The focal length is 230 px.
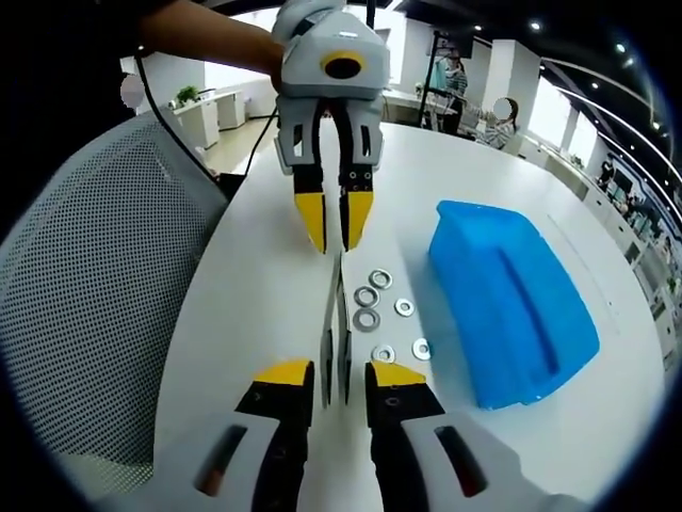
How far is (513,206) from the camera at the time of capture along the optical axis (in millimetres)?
309

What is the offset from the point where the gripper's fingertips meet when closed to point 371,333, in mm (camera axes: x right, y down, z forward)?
(16, -12, 23)

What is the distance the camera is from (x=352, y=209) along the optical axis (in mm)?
168

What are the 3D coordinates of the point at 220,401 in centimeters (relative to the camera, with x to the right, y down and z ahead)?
(-7.7, 8.8, 10.5)

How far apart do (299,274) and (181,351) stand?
0.11 m

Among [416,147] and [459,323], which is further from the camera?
[416,147]

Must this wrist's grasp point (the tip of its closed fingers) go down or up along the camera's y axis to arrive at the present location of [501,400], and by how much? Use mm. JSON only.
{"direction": "down", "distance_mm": 20}

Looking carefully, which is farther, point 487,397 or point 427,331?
point 427,331

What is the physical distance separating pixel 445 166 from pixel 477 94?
14.070 feet

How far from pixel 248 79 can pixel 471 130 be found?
382.9 centimetres

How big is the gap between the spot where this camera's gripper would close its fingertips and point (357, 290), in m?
0.06

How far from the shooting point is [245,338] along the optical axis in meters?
0.14

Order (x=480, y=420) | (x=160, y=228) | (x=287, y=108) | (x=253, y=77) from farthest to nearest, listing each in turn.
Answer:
(x=253, y=77), (x=160, y=228), (x=287, y=108), (x=480, y=420)

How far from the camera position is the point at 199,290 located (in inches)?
6.28

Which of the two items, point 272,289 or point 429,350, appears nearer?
point 429,350

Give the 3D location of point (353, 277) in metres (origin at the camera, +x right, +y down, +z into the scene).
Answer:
(0.008, 0.014, 0.182)

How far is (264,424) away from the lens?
0.05 metres

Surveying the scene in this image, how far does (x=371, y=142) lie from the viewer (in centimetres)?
16.0

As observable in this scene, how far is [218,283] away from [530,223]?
30.7 centimetres

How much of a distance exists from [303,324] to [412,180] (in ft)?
0.89

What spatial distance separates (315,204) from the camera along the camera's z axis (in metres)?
0.16

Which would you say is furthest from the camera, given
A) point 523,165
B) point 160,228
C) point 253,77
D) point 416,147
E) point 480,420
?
point 253,77

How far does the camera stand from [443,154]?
1.455ft

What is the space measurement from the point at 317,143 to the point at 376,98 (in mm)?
63

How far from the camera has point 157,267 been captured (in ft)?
0.51

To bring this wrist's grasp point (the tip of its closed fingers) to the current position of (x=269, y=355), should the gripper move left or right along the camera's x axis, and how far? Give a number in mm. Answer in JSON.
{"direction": "left", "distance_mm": 52}

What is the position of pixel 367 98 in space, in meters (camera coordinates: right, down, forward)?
(0.019, -0.129, 0.145)
